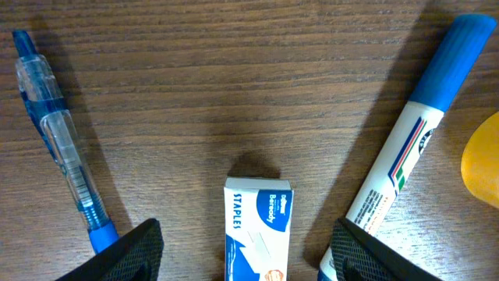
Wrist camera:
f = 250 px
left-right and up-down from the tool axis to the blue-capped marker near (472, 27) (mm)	89 to the right and 69 up
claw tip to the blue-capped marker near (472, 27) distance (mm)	119
